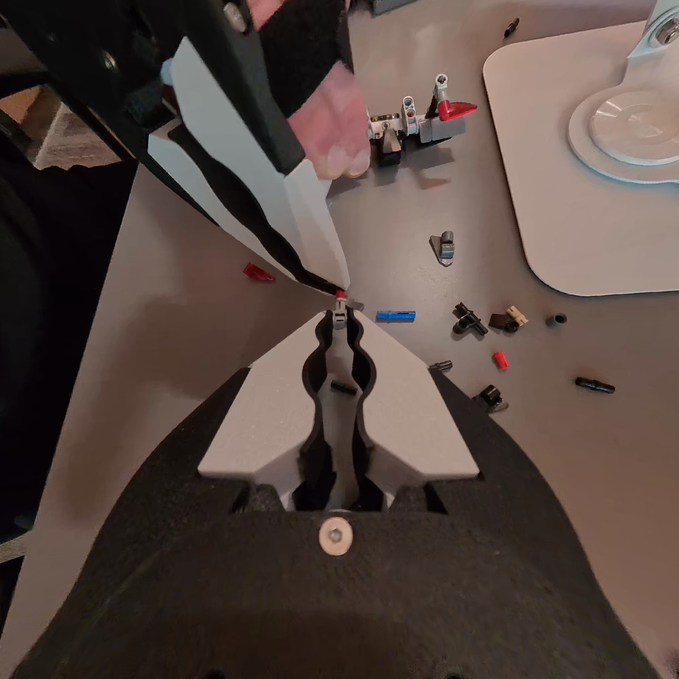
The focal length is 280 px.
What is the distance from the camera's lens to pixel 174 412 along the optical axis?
18.4 centimetres

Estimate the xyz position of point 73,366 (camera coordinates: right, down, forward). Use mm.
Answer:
(-206, 21, 221)

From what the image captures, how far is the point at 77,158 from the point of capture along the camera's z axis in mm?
1438

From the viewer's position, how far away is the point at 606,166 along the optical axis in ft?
0.604

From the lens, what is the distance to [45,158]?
1.472 metres

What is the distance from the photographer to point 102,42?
86 millimetres

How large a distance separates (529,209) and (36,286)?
0.344 m

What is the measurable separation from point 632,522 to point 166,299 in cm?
30.2

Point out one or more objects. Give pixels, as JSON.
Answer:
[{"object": "clear disc", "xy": [632, 128]}]

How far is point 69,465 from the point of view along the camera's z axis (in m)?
0.183

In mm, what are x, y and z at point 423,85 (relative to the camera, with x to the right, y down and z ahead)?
(70, -213, 239)

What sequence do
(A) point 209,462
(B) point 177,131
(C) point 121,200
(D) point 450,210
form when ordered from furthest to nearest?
(C) point 121,200 > (D) point 450,210 > (B) point 177,131 > (A) point 209,462

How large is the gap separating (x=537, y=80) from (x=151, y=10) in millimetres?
272

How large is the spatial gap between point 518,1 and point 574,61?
0.093 metres

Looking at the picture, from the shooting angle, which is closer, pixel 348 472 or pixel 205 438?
pixel 205 438

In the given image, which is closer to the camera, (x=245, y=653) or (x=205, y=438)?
(x=245, y=653)

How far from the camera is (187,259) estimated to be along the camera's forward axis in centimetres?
22.0

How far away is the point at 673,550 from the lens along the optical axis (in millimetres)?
131
